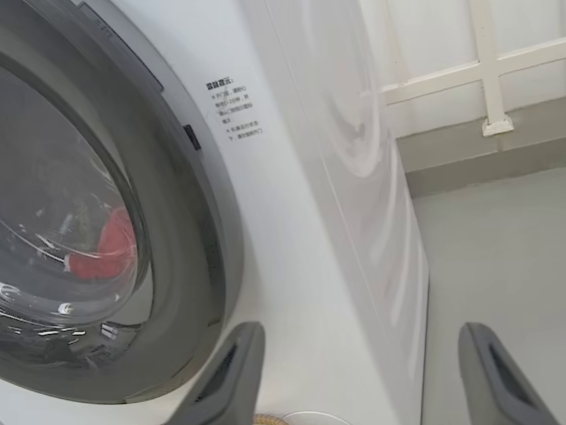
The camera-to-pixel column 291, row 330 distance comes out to 47.6 centimeters.
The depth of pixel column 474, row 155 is 106.2 centimeters.
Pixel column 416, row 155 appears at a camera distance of 116.1 centimeters.
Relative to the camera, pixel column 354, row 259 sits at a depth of 46.1 centimeters.
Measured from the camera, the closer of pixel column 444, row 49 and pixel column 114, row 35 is pixel column 114, row 35.
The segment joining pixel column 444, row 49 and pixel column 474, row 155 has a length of 25.1 centimeters.
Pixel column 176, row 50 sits 36.8 centimeters from the camera.
